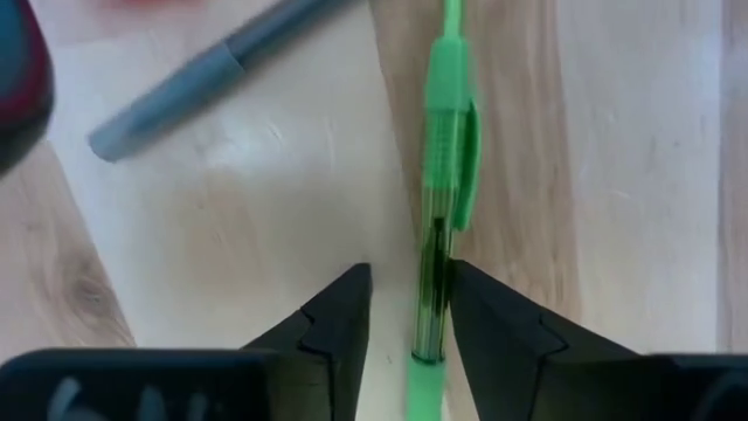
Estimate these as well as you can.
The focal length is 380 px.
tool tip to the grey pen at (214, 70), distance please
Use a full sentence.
The distance from the fingertips to the grey pen at (214, 70) is 76 mm.
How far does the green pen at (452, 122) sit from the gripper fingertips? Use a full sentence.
The straight-line distance between the gripper tips and the green pen at (452, 122) is 46 mm.
